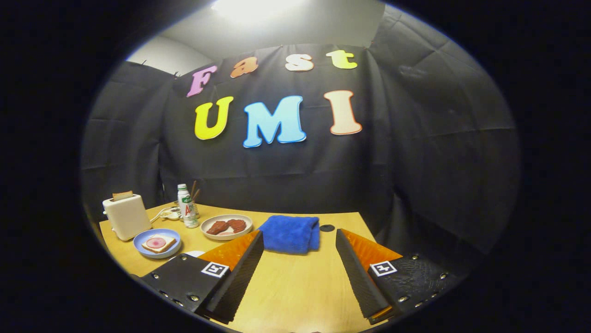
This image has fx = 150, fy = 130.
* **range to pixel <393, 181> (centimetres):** 51.3
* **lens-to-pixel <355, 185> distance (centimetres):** 58.6
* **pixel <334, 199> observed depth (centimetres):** 59.9
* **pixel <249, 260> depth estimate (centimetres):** 8.7
